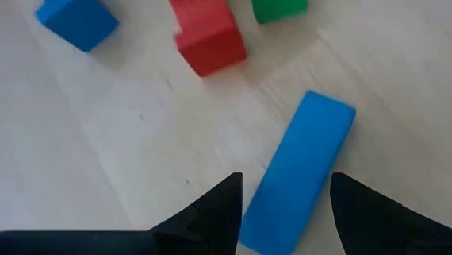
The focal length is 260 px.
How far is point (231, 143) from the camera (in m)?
0.136
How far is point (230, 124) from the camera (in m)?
0.139
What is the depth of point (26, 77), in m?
0.170
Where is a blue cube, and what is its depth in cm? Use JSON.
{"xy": [77, 19], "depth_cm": 14.5}
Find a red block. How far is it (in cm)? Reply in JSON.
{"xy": [208, 36], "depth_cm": 12.0}
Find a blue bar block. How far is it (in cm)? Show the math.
Location: (297, 175)
Opposite edges: (258, 253), (333, 99)
Span in pixels = √((333 − 258)² + (253 − 99)²) = 171 px
Real span ≈ 7.5 cm
Distance from the camera = focal length × real span ÷ span in pixels = 260 × 7.5 ÷ 171 = 11.4 cm
